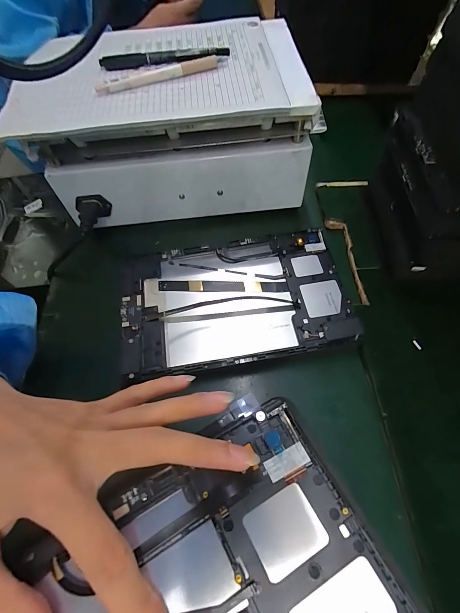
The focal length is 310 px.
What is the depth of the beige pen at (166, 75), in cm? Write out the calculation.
Edges: (95, 90), (220, 60)
Physical span across the line of sight ≈ 13.3 cm
Span in pixels = √((220 − 95)² + (90 − 60)²) = 129 px
Distance from the camera = focal length × physical span / span in pixels = 310 × 13.3 / 129 = 32.0 cm
